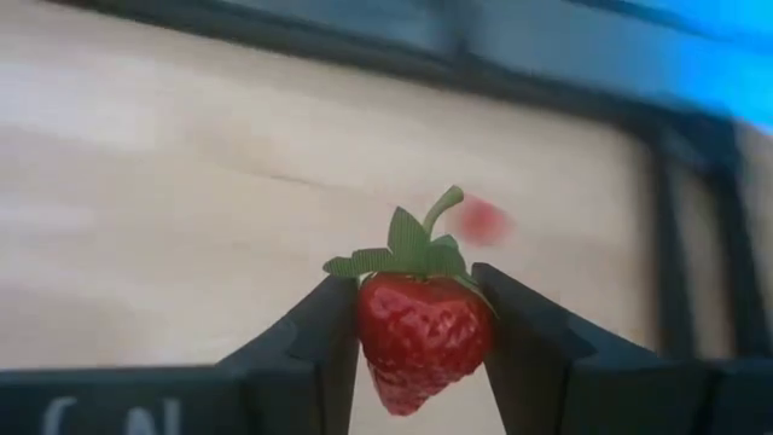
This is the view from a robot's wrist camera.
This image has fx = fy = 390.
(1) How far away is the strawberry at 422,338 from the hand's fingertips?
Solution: 2.8 centimeters
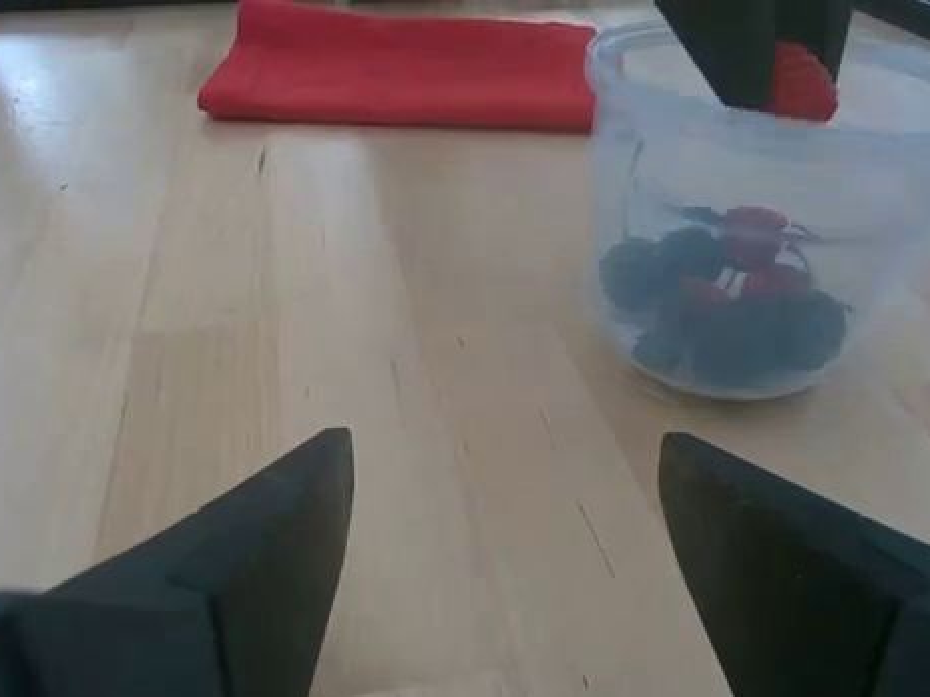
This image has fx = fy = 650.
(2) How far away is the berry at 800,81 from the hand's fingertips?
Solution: 15.9 centimeters
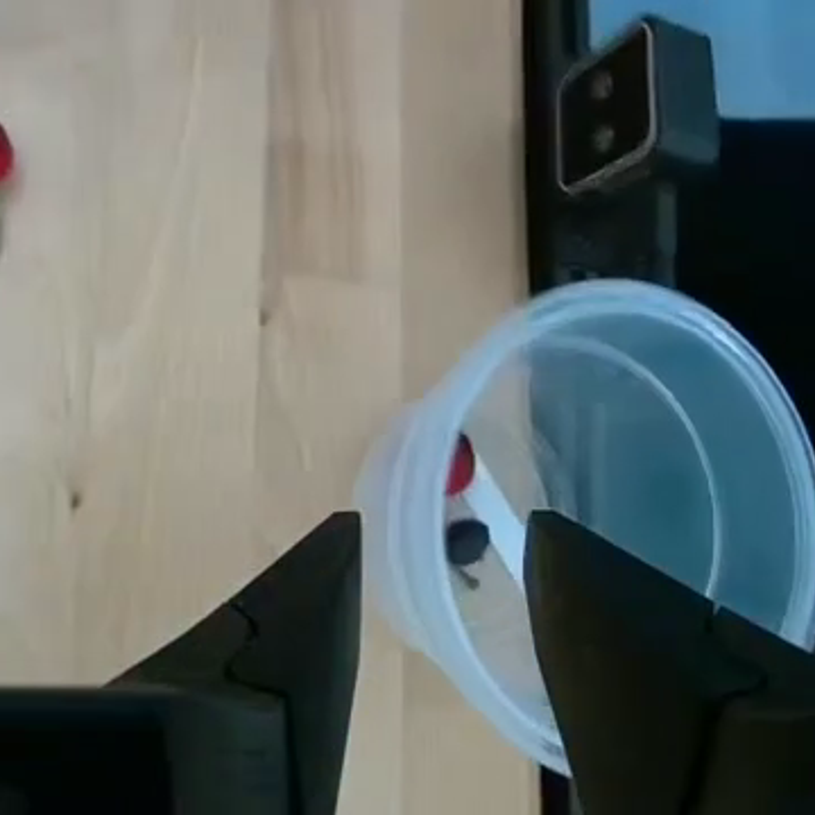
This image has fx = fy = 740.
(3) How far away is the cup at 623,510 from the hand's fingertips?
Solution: 15.7 centimeters
